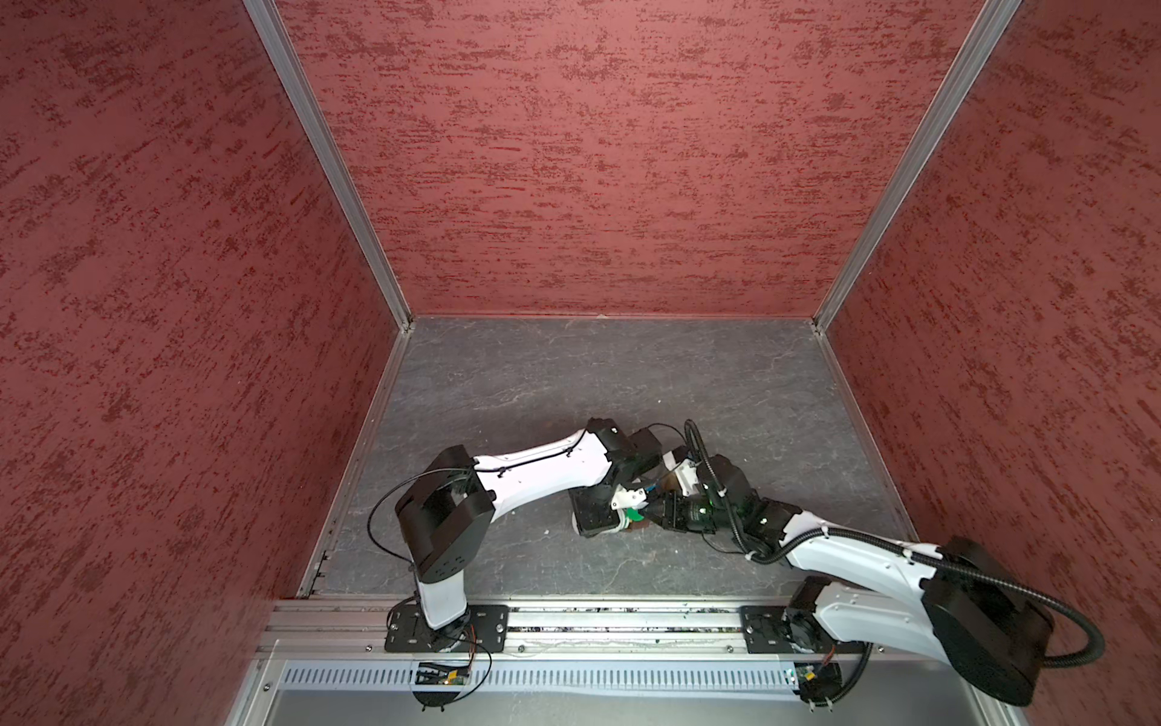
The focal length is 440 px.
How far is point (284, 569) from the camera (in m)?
0.807
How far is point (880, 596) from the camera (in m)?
0.575
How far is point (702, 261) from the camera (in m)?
1.118
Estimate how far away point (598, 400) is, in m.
1.068
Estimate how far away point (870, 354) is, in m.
1.072
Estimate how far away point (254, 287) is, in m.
0.727
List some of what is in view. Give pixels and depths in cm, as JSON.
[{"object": "white slotted cable duct", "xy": [386, 679], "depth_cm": 72.1}]
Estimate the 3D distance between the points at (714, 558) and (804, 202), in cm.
79.1
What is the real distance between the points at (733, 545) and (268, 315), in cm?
95.1
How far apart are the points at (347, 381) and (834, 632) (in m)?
1.050
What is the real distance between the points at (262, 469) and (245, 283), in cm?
31.3
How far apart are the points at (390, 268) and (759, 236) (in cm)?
94.2
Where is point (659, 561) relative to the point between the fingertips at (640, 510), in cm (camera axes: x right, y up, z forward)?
3.7, -10.3, 1.3
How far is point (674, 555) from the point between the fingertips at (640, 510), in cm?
11.8
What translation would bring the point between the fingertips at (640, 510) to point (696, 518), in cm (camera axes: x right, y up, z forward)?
8.3, 2.0, -9.9
